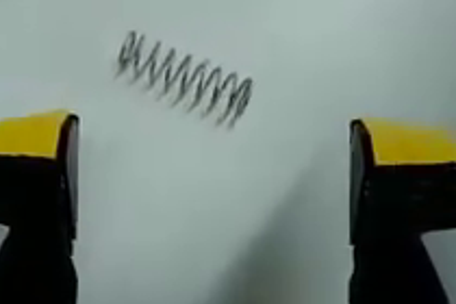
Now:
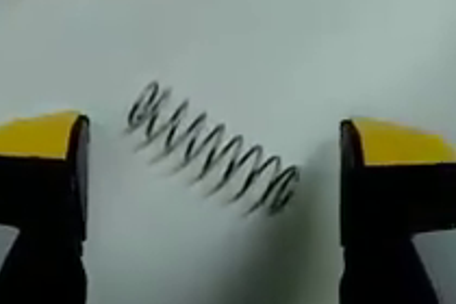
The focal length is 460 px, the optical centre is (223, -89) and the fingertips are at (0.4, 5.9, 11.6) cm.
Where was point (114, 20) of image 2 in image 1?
out of view
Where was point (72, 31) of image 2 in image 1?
[61, 8]
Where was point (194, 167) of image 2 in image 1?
[173, 91]
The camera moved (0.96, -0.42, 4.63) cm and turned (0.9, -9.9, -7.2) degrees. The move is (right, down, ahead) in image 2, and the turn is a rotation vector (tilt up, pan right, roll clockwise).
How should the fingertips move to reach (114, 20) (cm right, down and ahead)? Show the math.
Match in image 1: out of view, so can't triangulate
Depth ≈ 15.0 cm
Right of the camera ≈ -3.7 cm
Down from the camera ≈ 3.7 cm
From the fingertips = (right, down, depth) − fingertips = (-3.7, 3.7, 15.0) − (0.4, 5.9, 11.6) = (-4.1, -2.2, 3.4) cm
Between the fingers? no
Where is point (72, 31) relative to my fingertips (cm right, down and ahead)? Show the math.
Match in image 1: (61, 8)
Lens distortion: significant, but it mostly cancels in the depth
Without the rotation = (61, 8) rotated by (-0.9, 9.9, 7.2) degrees = (135, -4)
Parallax in x = 135 − 72 = 63 px
Pixels from centre = 135 − 223 = -88 px
Depth = (focal length × move right − pixels from centre × move ahead) ÷ parallax = (460 × 0.96 − (-88) × 4.63) ÷ 63 = (441.6 − (-407.44)) ÷ 63 = 849.04 ÷ 63 = 13.5 cm
Right of the camera ≈ -4.7 cm
Down from the camera ≈ 3.8 cm
From the fingertips = (right, down, depth) − fingertips = (-4.7, 3.8, 13.5) − (0.4, 5.9, 11.6) = (-5.1, -2.1, 1.9) cm
Between the fingers? no
